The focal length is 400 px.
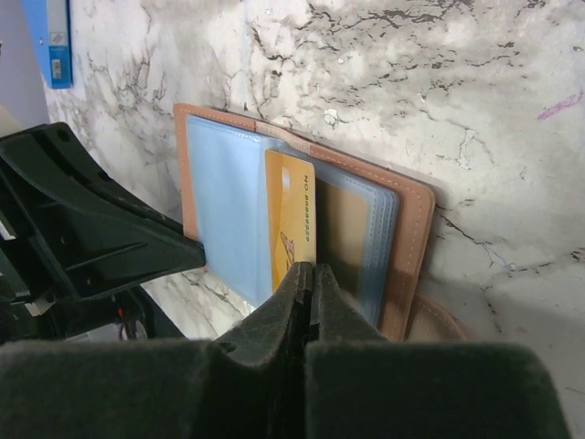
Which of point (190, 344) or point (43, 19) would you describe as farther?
point (43, 19)

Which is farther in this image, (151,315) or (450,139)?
(151,315)

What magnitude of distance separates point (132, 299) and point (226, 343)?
0.405 metres

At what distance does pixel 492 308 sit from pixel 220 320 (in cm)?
20.7

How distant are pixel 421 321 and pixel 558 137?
0.077m

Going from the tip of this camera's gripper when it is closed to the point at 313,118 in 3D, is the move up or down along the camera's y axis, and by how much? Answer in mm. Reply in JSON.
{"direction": "up", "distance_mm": 62}

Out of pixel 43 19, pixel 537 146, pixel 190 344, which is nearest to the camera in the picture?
pixel 190 344

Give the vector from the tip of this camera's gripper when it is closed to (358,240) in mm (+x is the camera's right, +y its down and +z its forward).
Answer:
(17, -12, 0)

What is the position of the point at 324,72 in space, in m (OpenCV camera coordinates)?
(0.013, -0.057, 0.154)

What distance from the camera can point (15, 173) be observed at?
0.748ft

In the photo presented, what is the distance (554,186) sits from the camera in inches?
3.86

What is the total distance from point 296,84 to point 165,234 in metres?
0.126

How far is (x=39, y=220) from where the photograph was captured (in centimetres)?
23.0

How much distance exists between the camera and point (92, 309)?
0.453 meters

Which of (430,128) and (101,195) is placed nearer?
(430,128)

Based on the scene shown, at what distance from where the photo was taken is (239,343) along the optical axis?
7.6cm

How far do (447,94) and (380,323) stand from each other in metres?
0.088

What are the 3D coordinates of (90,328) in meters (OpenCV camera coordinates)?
(-0.222, 0.121, 0.456)

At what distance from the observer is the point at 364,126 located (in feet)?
0.474

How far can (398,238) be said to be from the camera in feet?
0.450

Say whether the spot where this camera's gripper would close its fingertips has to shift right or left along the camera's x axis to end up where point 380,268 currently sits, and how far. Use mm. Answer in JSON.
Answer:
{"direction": "right", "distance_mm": 24}

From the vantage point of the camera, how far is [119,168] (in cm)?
39.2

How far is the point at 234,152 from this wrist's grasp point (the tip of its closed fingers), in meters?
0.081

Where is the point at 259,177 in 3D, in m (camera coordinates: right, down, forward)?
(-0.015, -0.019, 0.188)

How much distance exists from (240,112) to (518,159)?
0.463ft

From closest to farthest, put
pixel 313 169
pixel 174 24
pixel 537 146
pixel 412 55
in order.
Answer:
pixel 537 146
pixel 412 55
pixel 313 169
pixel 174 24

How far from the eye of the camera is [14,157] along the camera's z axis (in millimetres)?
224
